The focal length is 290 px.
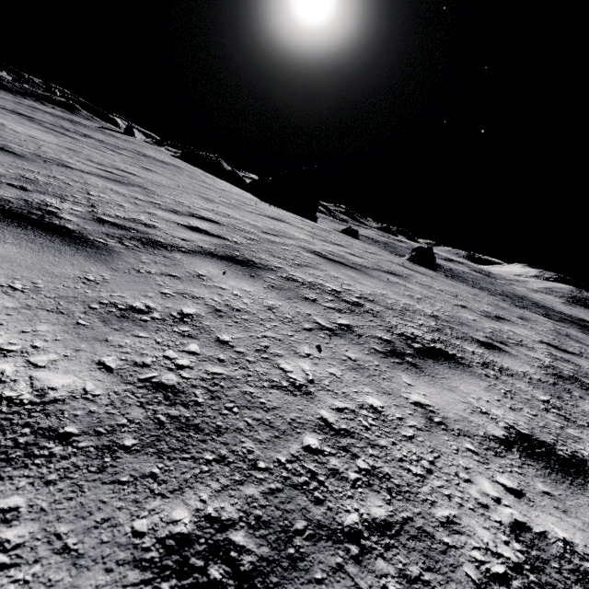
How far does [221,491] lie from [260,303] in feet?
5.21

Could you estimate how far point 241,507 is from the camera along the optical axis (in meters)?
0.87

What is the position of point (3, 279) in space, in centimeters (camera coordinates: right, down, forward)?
(-151, -8, 153)

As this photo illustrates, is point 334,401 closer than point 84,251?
Yes

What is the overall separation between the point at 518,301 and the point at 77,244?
225 ft

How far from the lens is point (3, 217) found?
2.26m

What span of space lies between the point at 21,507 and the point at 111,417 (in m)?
0.31

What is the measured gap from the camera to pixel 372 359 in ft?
6.85

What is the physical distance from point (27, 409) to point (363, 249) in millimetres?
8885

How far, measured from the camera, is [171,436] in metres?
1.00

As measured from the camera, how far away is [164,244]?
9.86ft

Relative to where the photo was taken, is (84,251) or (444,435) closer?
(444,435)

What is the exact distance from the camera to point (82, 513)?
726mm

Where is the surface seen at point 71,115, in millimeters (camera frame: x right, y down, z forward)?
(-26831, -21520, 35406)

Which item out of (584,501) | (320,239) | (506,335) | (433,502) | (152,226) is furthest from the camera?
(320,239)

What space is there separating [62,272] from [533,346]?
17.9ft

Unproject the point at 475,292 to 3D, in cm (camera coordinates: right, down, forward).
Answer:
(522, -7, 851)

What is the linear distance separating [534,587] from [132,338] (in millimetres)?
1774

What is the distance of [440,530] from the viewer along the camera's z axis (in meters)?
1.01

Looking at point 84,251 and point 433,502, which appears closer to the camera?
point 433,502

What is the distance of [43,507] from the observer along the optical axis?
2.34ft

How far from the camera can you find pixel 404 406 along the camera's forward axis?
5.45 feet

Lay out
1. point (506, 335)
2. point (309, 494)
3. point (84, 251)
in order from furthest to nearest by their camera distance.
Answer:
point (506, 335)
point (84, 251)
point (309, 494)
